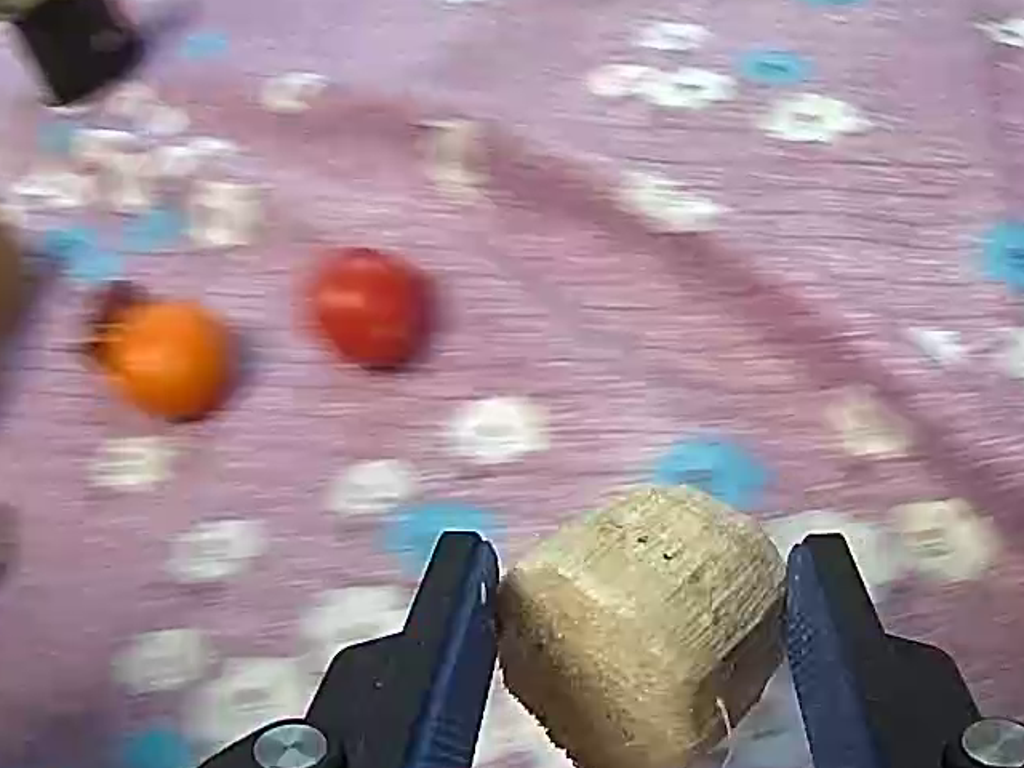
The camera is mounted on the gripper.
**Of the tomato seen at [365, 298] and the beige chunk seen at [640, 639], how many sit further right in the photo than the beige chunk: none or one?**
none

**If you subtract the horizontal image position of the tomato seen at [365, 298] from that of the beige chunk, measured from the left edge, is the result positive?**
yes

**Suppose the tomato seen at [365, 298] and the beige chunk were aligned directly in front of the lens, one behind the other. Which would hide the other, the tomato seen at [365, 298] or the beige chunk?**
the beige chunk

